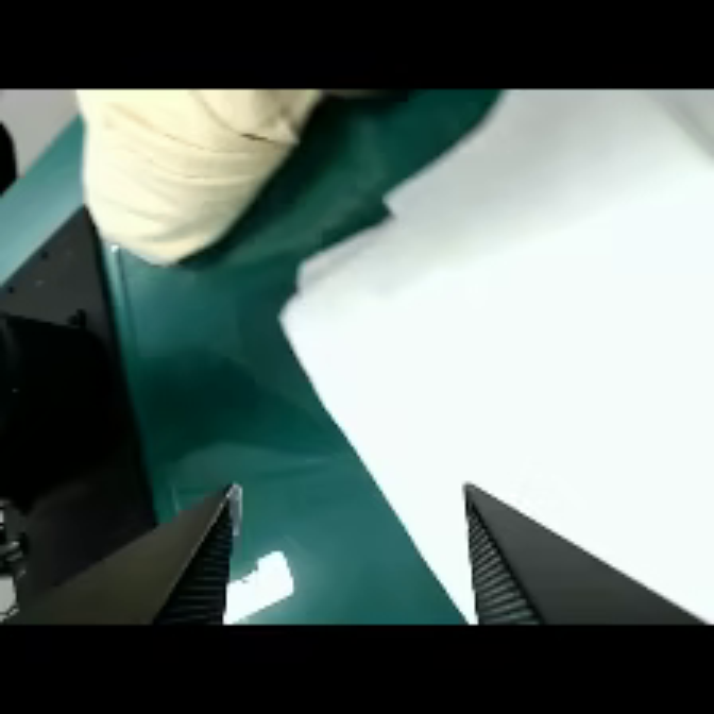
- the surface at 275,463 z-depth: 0.40 m
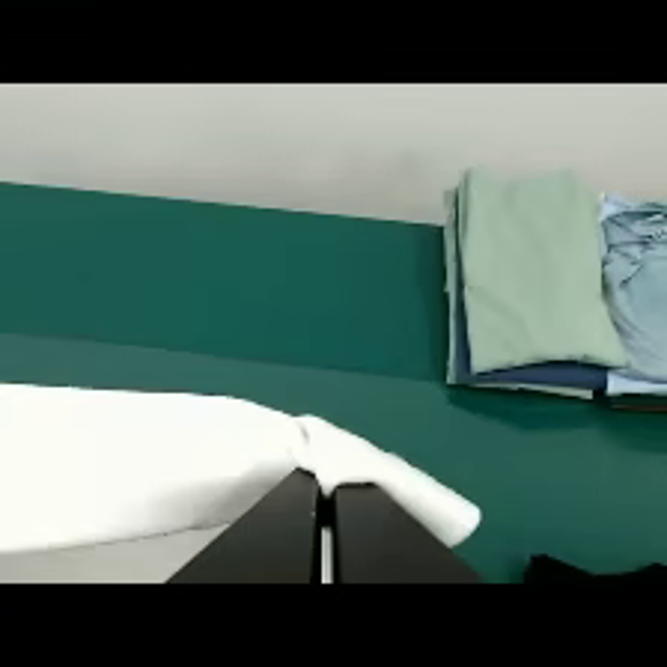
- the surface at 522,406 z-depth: 0.83 m
